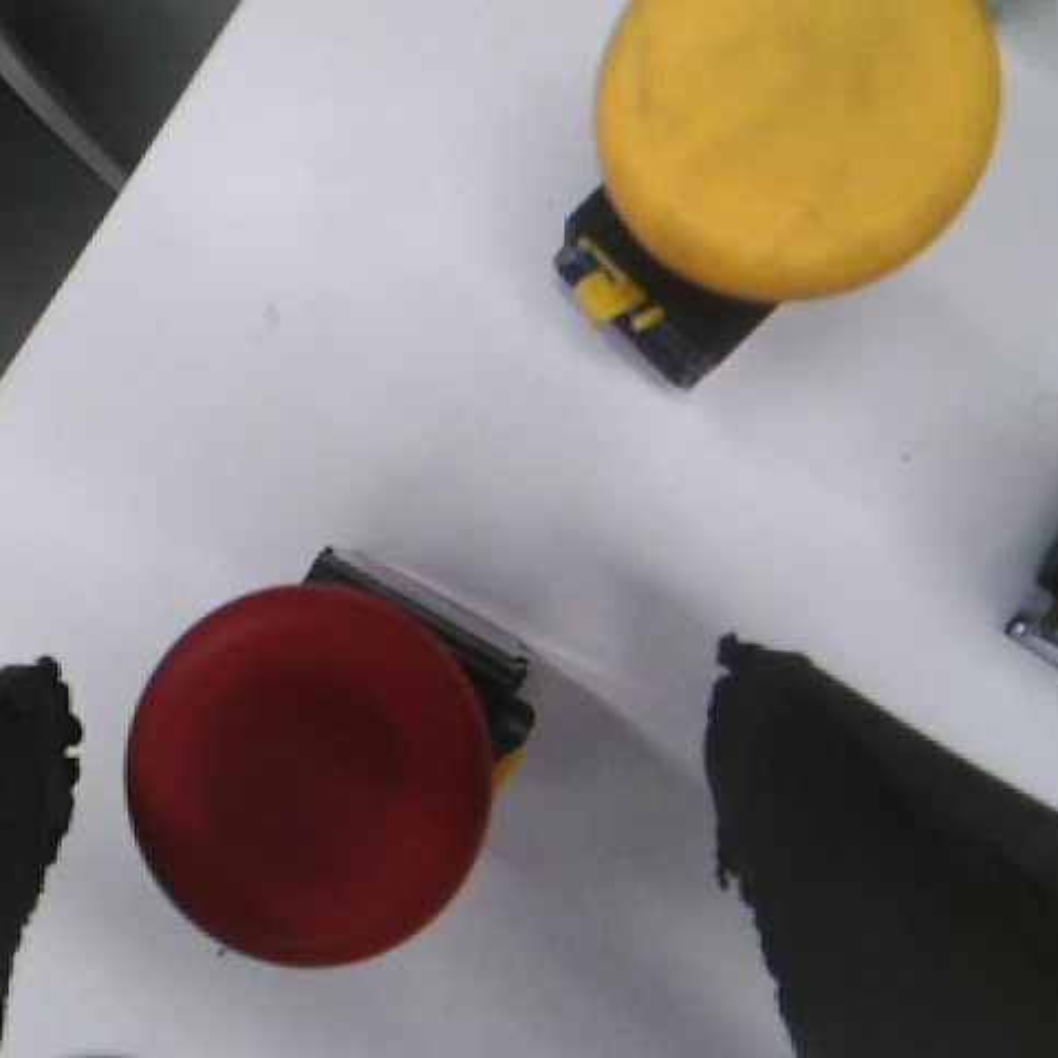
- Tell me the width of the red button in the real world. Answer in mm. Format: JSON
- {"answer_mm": 37}
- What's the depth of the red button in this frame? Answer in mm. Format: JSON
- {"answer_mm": 110}
